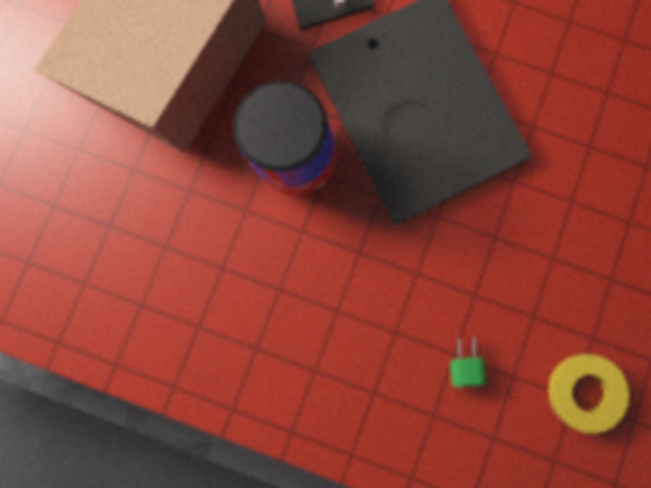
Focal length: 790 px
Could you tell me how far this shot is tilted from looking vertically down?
8 degrees
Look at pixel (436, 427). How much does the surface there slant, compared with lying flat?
0 degrees
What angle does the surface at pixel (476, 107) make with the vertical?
90 degrees
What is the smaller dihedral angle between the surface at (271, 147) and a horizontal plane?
0 degrees
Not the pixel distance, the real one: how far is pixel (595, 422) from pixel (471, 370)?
11 centimeters
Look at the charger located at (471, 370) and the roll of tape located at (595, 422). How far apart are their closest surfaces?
6 centimeters
